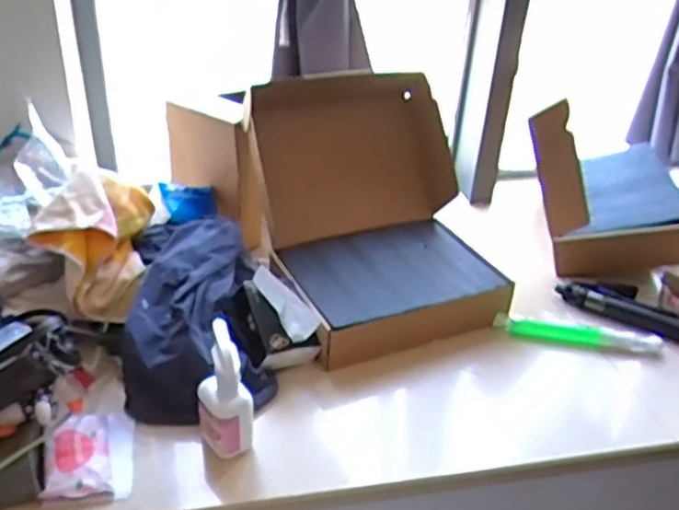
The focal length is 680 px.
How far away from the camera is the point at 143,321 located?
1.012 metres

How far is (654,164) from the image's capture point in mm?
1408

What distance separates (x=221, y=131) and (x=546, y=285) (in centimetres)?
65.9

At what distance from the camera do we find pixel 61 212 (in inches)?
40.89

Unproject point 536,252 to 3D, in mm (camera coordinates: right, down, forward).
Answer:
(383, -4, 1322)

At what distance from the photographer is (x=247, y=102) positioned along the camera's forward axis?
1192mm

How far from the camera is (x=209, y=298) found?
100.9cm

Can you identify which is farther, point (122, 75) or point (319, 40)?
point (122, 75)

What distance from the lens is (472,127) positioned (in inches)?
63.02

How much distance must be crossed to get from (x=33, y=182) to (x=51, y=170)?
5.9 cm

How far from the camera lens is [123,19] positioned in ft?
4.685

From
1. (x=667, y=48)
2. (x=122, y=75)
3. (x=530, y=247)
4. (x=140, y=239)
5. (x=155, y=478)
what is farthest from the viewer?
(x=667, y=48)

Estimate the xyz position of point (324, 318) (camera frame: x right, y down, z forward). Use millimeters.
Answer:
(-23, 96, 1042)

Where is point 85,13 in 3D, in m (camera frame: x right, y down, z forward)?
(-0.491, -0.466, 1.316)

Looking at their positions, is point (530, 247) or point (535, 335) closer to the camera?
point (535, 335)

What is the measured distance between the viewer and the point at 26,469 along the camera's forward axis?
2.684 feet

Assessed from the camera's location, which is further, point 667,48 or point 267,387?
point 667,48

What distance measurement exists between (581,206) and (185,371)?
83.2 cm

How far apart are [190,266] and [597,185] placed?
2.774 feet

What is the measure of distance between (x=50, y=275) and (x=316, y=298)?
441 mm

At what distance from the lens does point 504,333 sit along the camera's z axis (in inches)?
46.40

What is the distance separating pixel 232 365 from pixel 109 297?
299 millimetres

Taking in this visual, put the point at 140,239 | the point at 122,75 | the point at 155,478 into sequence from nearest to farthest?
the point at 155,478 → the point at 140,239 → the point at 122,75
